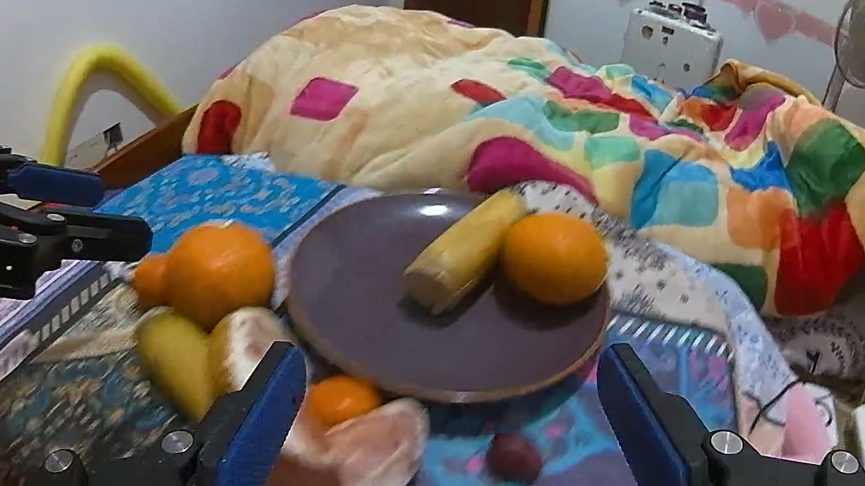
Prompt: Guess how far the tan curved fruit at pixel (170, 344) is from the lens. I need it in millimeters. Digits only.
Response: 188

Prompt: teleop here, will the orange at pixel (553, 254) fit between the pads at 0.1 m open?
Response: yes

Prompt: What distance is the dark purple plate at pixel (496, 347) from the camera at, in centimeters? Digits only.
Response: 24.2

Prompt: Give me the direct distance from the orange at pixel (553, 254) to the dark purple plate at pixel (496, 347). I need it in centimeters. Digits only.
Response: 6.1

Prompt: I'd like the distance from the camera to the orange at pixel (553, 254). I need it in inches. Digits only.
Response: 9.9

